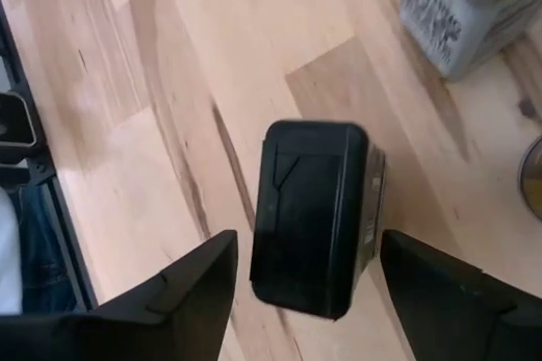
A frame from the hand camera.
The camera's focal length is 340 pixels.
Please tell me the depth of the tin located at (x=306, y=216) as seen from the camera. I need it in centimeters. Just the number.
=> 9.2
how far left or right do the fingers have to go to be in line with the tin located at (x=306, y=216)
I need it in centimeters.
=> left 0.4
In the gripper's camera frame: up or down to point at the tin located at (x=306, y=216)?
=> up
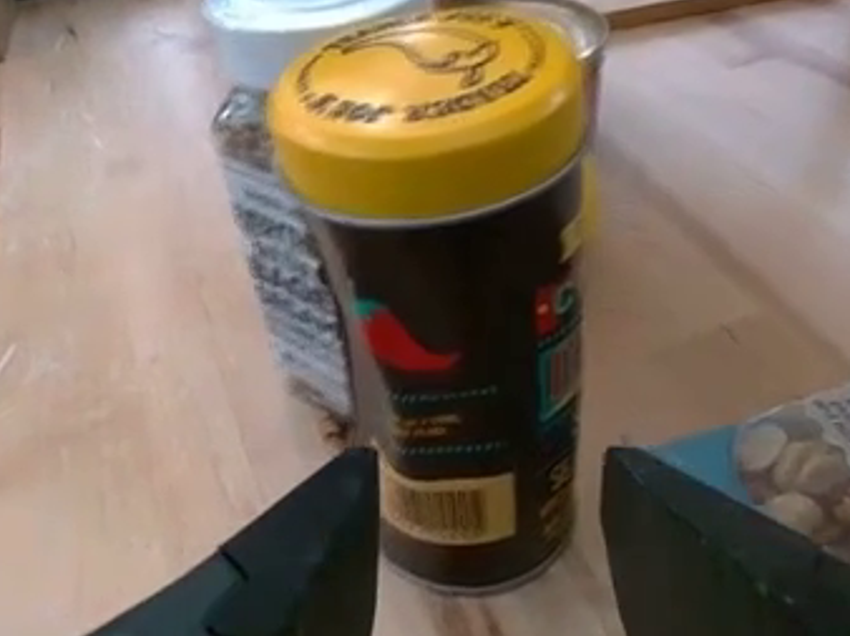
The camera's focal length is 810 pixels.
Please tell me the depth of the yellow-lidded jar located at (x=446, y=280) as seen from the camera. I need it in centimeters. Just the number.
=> 12.1
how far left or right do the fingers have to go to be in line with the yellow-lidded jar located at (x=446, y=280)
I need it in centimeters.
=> left 0.7
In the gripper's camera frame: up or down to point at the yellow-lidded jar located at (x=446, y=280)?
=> up
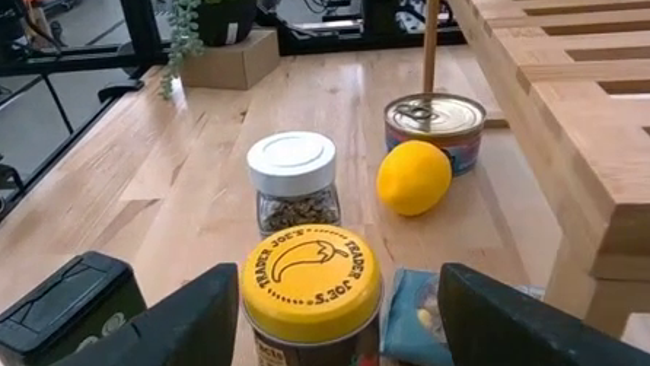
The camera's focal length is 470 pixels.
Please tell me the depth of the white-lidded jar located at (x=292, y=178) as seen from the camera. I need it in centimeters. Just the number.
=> 22.2
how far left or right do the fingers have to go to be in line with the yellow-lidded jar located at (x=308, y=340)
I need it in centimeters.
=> left 0.7
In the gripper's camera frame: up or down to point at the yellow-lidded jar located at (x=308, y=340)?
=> down
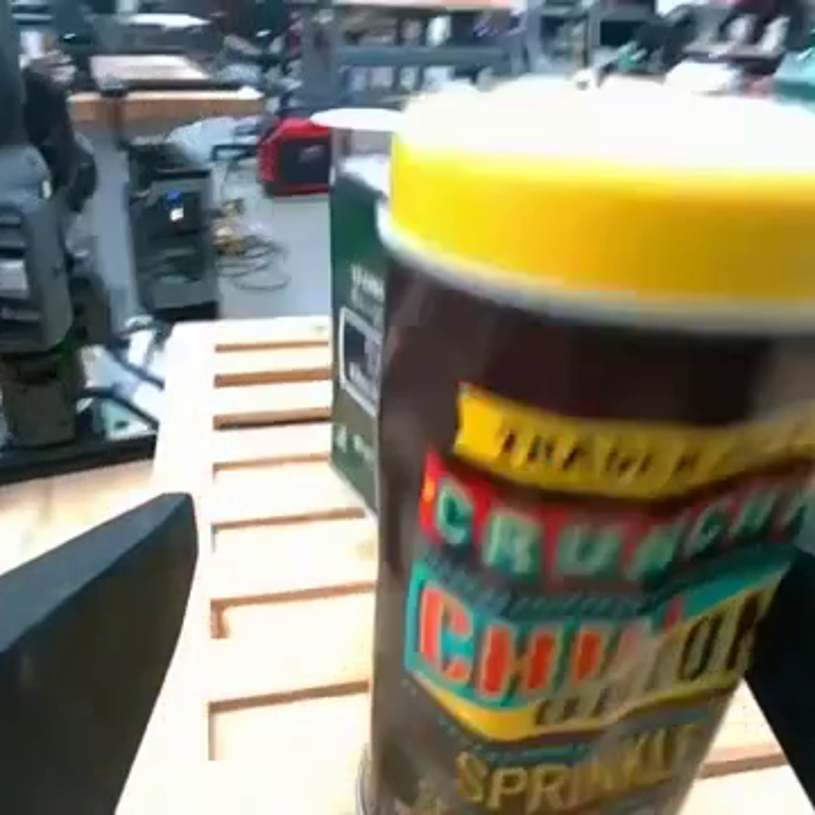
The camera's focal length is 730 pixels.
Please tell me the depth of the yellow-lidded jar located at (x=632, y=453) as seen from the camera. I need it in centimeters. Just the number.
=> 6.2
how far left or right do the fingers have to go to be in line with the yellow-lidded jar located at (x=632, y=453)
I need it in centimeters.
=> right 1.1
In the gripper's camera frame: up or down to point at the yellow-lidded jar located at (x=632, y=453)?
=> up
